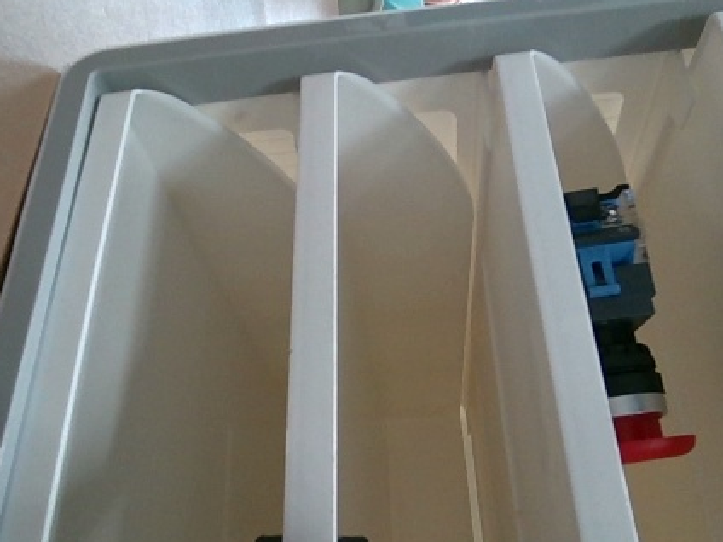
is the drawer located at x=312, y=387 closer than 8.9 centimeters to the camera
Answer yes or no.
no

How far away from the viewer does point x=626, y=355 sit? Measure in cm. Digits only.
18.7

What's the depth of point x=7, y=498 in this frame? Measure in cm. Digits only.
15.5

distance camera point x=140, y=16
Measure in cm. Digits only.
30.9

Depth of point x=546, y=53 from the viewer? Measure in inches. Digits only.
9.1

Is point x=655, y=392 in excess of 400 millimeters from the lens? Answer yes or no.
no

